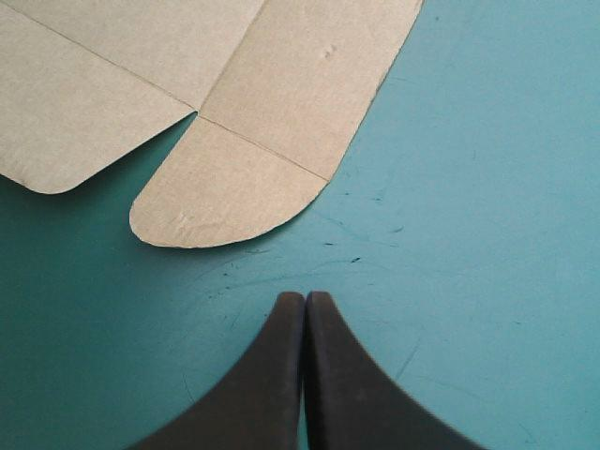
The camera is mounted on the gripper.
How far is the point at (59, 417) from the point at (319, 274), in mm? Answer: ~102 mm
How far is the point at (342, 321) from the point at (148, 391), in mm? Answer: ~95 mm
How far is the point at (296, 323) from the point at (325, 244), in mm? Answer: ~80 mm
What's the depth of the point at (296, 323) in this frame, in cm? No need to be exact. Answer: ~10 cm
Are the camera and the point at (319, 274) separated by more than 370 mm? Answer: Nope
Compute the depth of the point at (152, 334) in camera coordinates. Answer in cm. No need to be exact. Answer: ~17 cm
